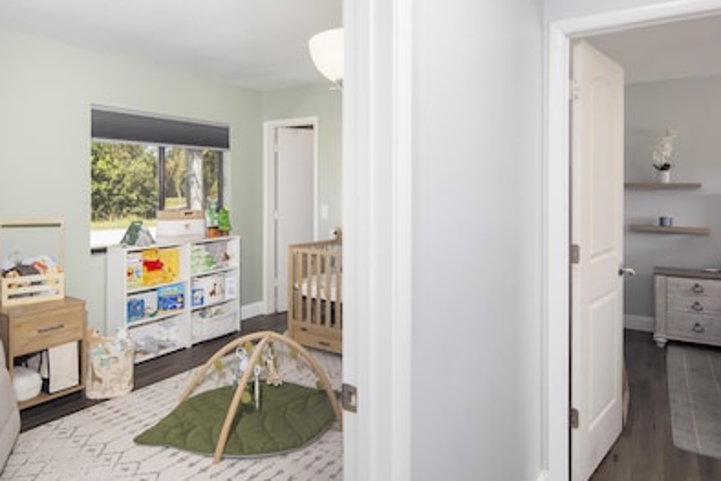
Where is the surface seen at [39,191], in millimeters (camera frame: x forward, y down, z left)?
(3433, -369, 2385)

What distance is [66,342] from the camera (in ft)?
10.4

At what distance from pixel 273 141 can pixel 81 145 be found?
7.24 feet

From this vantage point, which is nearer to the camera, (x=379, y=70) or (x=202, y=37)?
(x=379, y=70)

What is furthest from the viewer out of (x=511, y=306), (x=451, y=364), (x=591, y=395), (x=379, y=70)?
(x=591, y=395)

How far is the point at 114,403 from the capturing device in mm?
3215

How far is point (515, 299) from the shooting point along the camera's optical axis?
200cm

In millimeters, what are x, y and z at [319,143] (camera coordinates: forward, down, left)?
(5217, -1045, 464)

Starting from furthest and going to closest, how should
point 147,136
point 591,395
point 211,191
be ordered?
point 211,191 > point 147,136 > point 591,395

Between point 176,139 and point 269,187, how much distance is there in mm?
1265

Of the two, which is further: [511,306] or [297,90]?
[297,90]

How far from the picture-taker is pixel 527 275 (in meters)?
2.20

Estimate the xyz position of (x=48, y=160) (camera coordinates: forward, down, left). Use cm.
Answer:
(347, -61, 235)

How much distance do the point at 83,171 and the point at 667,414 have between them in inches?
176

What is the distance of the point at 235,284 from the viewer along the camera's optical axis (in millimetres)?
4921

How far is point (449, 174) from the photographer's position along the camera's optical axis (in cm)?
134

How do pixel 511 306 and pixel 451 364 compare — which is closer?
pixel 451 364

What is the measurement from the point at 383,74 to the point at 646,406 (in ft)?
11.1

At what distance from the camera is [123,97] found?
156 inches

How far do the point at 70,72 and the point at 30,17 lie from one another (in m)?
0.65

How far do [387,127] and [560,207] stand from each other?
157 centimetres

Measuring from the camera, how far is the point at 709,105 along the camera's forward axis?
5037 mm

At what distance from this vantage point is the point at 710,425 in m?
3.27
